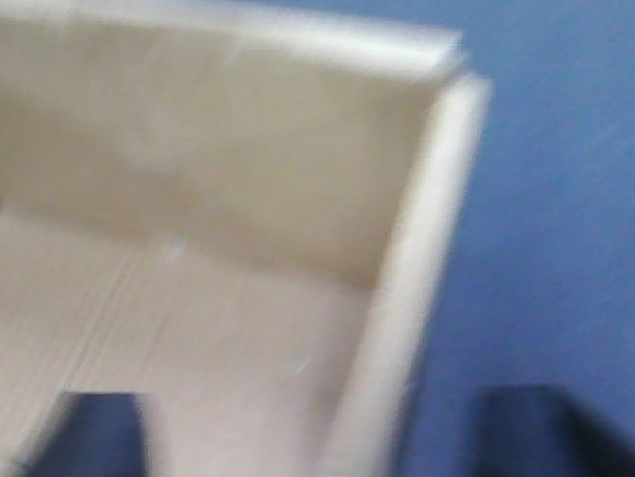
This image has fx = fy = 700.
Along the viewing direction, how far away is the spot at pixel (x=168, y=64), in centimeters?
About 29.1 cm.

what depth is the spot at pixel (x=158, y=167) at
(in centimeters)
About 37.3 cm.

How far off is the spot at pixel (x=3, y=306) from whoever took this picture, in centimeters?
About 44.1 cm.

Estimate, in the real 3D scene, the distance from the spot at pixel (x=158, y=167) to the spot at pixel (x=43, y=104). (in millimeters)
About 64 mm.

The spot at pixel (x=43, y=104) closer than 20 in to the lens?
Yes.

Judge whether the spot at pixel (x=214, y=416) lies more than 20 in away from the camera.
No.

